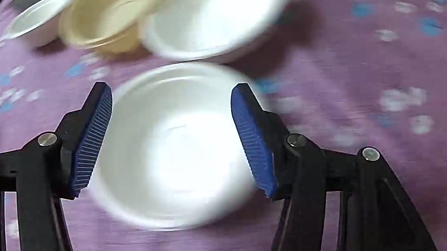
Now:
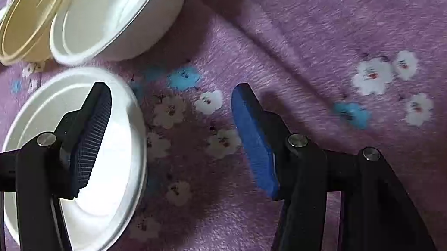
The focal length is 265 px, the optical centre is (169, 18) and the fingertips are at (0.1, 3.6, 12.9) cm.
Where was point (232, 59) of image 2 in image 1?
[308, 76]
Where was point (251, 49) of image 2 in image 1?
[321, 73]
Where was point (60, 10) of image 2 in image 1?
[159, 10]
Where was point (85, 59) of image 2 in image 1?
[199, 57]
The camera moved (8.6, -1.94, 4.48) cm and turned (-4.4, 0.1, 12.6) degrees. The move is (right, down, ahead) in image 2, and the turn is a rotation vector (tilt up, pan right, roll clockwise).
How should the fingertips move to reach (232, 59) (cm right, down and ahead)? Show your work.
Same point in image 1: (308, 76)
Lens distortion: too large to triangulate
Estimated depth ≈ 16.4 cm
Right of the camera = (x - centre x) * depth / focal length = (232 - 169) * 16.4 / 265 = 3.9 cm
Down from the camera = (y - centre y) * depth / focal length = (59 - 18) * 16.4 / 265 = 2.5 cm
Offset = (right, down, depth) - fingertips = (3.9, 2.5, 16.4) - (0.1, 3.6, 12.9) = (3.8, -1.1, 3.5) cm
If I closed now, would that point be between the fingertips? no
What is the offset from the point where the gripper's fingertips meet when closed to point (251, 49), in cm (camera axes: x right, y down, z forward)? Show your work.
Same point in image 1: (321, 73)
Lens distortion: too large to triangulate
Estimated depth ≈ 15.8 cm
Right of the camera = (x - centre x) * depth / focal length = (251 - 169) * 15.8 / 265 = 4.9 cm
Down from the camera = (y - centre y) * depth / focal length = (49 - 18) * 15.8 / 265 = 1.8 cm
Offset = (right, down, depth) - fingertips = (4.9, 1.8, 15.8) - (0.1, 3.6, 12.9) = (4.8, -1.8, 2.9) cm
If I closed now, would that point be between the fingertips? no
